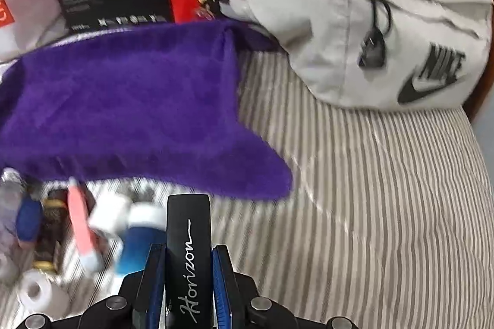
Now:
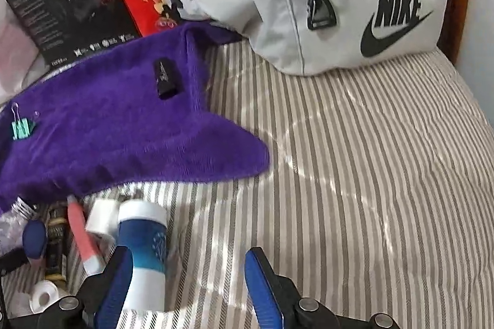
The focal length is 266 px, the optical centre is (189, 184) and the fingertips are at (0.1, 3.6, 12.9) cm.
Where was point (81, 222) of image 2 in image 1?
[82, 211]
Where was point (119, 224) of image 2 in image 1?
[129, 227]
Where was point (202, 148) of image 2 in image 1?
[229, 162]
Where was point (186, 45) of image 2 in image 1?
[224, 43]
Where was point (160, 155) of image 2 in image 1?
[182, 159]
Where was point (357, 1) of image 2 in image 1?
[408, 49]
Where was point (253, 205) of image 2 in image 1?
[268, 229]
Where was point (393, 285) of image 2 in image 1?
out of view
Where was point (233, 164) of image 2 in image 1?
[256, 184]
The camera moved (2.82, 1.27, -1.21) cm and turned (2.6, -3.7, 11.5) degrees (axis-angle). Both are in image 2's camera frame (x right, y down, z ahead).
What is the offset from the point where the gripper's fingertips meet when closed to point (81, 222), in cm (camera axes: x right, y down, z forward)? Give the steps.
Match in image 1: (82, 211)
Lens distortion: too large to triangulate
Depth by eye ≈ 21.5 cm
Right of the camera ≈ -9.3 cm
Down from the camera ≈ 3.2 cm
From the fingertips = (right, down, depth) - fingertips = (-9.3, 3.2, 21.5) - (0.1, 3.6, 12.9) = (-9.4, -0.4, 8.6) cm
Between the fingers? no
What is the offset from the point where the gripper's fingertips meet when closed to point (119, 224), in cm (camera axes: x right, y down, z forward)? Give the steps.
Match in image 1: (129, 227)
Lens distortion: small
With the camera's turn undone = (129, 227) rotated by (-2.6, 3.7, -11.5) degrees = (157, 248)
Disparity in x = 157 - 119 = 38 px
Pixels from centre = 157 - 189 = -32 px
Depth = (focal length * move right - pixels from centre * move ahead) / disparity = (266 * 2.82 - (-32) * (-1.21)) / 38 = (750.12 - 38.72) / 38 = 711.4 / 38 = 18.7 cm
Right of the camera ≈ -5.1 cm
Down from the camera ≈ 2.9 cm
From the fingertips = (right, down, depth) - fingertips = (-5.1, 2.9, 18.7) - (0.1, 3.6, 12.9) = (-5.2, -0.7, 5.8) cm
Between the fingers? no
